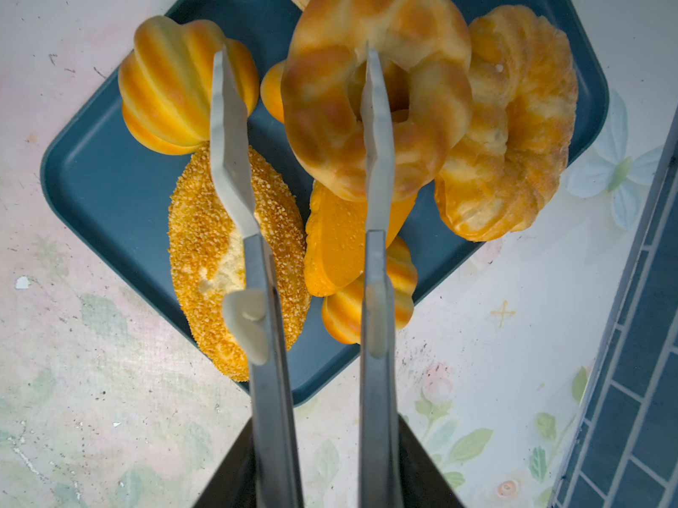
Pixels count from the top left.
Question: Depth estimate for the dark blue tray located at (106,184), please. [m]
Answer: 0.209

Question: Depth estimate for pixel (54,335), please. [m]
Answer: 0.224

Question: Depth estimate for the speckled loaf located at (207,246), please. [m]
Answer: 0.175

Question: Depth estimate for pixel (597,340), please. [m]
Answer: 0.311

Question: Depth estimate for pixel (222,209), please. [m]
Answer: 0.177

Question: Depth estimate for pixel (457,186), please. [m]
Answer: 0.197

